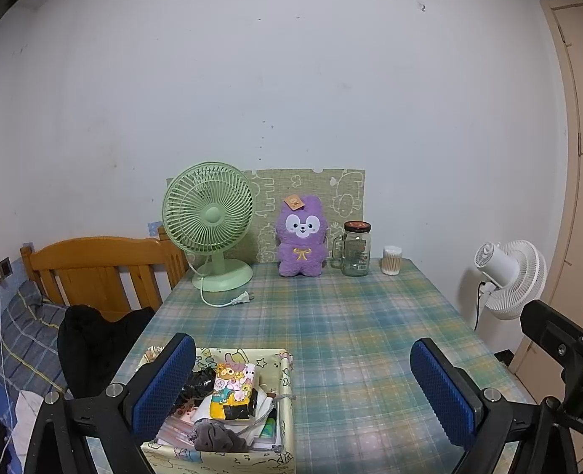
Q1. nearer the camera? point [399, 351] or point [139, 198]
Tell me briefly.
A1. That would be point [399, 351].

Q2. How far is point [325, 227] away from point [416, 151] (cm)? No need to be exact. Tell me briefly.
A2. They're about 38 cm apart.

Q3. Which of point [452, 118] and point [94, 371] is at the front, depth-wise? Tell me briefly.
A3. Point [94, 371] is the nearer one.

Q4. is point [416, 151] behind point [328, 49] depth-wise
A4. Yes.

